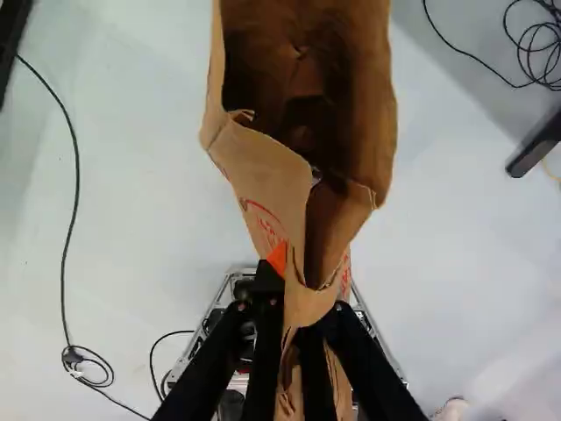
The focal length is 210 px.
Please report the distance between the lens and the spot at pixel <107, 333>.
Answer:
113.4 cm.
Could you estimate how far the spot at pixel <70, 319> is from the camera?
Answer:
110.6 cm.
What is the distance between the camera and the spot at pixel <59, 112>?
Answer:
81.7 cm.
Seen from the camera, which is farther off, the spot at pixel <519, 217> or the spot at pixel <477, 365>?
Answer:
The spot at pixel <477, 365>.
